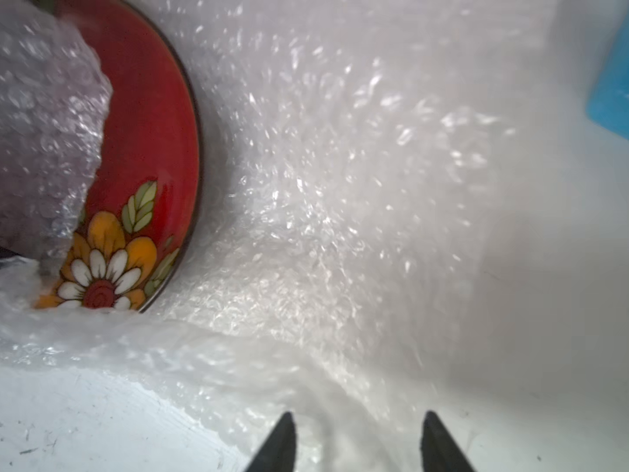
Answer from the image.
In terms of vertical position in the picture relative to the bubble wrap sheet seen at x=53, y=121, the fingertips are further down.
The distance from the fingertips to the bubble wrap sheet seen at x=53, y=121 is 19.9 cm.
